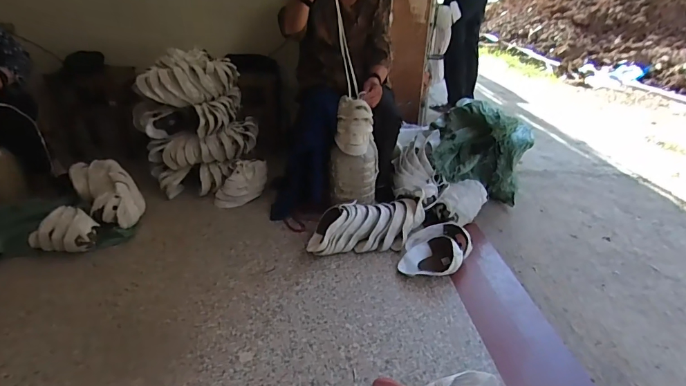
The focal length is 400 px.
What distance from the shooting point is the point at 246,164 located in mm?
1747

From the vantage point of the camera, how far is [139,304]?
3.905ft

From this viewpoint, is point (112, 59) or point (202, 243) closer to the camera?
point (202, 243)

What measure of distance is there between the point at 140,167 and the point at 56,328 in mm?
892

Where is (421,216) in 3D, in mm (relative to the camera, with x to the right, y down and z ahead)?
(301, 89, 1519)

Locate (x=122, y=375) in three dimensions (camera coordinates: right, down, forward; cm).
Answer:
(-55.0, 45.4, 98.7)

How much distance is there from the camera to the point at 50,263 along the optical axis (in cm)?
137.2

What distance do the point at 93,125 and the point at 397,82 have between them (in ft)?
5.88

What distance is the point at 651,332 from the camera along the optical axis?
122.7cm

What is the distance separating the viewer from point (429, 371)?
1003 millimetres

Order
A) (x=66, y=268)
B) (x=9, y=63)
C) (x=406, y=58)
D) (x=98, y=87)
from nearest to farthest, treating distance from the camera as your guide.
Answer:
(x=66, y=268) → (x=9, y=63) → (x=98, y=87) → (x=406, y=58)

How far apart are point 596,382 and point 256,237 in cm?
114.0

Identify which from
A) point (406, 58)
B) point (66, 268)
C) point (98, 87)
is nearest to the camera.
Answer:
point (66, 268)

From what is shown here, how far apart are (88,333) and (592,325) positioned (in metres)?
1.47

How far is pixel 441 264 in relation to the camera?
1.32 metres

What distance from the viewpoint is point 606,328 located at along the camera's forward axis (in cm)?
119.8

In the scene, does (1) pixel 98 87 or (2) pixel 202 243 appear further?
(1) pixel 98 87

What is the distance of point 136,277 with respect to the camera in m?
1.30

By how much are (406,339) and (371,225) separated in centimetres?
43.9

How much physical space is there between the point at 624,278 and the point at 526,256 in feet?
1.22

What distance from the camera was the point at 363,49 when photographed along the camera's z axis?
5.674ft

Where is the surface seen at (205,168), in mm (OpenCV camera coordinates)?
(-624, -112, 1801)
